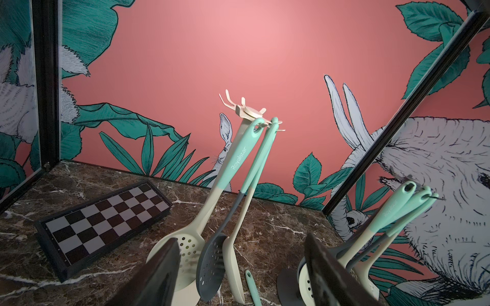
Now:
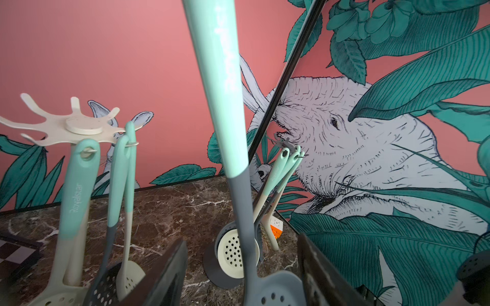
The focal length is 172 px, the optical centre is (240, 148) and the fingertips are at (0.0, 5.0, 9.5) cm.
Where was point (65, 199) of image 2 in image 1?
[232, 157]
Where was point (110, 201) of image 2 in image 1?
[250, 171]
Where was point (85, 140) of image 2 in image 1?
[259, 118]
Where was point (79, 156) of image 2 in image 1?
[253, 128]
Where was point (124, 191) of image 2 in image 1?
[259, 167]
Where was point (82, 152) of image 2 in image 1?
[256, 125]
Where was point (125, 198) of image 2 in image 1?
[256, 175]
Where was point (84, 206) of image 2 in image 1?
[239, 167]
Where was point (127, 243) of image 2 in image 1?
[239, 223]
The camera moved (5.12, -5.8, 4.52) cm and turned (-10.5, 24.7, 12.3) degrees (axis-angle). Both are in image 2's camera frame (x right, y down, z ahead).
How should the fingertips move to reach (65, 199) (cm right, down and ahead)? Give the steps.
Match in image 1: (232, 157)
Lens distortion: small
With the camera's turn undone = (232, 157) rotated by (10.5, -24.7, -12.3) degrees = (150, 135)
Parallax in x = 150 − 65 = 85 px
Pixels from centre = 150 − 240 = -90 px
Depth = (focal length × move right − pixels from centre × move ahead) ÷ parallax = (172 × 5.12 − (-90) × 4.52) ÷ 85 = (880.64 − (-406.8)) ÷ 85 = 1287.44 ÷ 85 = 15.1 cm
Right of the camera ≈ -15.4 cm
Down from the camera ≈ 4.2 cm
Offset = (right, down, depth) − fingertips = (-15.4, 4.2, 15.1) − (0.0, 5.0, 9.5) = (-15.4, -0.8, 5.6) cm
If I closed now, would that point be between the fingertips? no
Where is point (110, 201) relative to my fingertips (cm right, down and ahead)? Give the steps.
Match in image 1: (250, 171)
Lens distortion: small
With the camera's turn undone = (250, 171) rotated by (10.5, -24.7, -12.3) degrees = (175, 145)
Parallax in x = 175 − 110 = 65 px
Pixels from centre = 175 − 240 = -65 px
Depth = (focal length × move right − pixels from centre × move ahead) ÷ parallax = (172 × 5.12 − (-65) × 4.52) ÷ 65 = (880.64 − (-293.8)) ÷ 65 = 1174.44 ÷ 65 = 18.1 cm
Right of the camera ≈ -13.7 cm
Down from the camera ≈ 5.2 cm
Offset = (right, down, depth) − fingertips = (-13.7, 5.2, 18.1) − (0.0, 5.0, 9.5) = (-13.7, 0.2, 8.6) cm
If I closed now, would that point be between the fingertips? no
